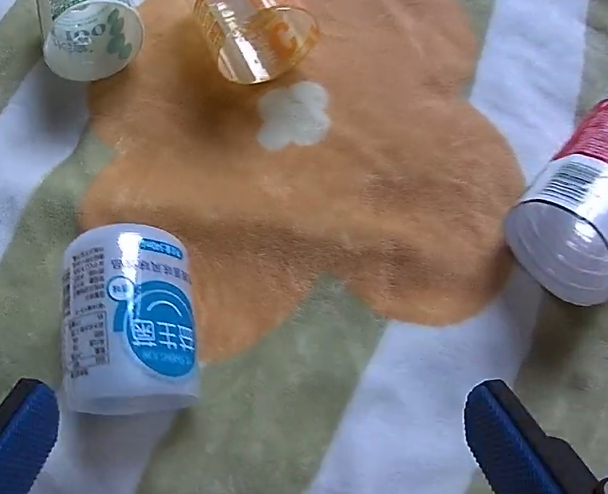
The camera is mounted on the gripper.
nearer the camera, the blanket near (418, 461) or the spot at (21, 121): The blanket near (418, 461).
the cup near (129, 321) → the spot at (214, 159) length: 112 millimetres.
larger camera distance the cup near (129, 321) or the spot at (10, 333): The spot at (10, 333).
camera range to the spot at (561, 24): 271 millimetres.
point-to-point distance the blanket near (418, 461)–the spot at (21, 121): 304 millimetres.
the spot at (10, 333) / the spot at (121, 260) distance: 105 millimetres.
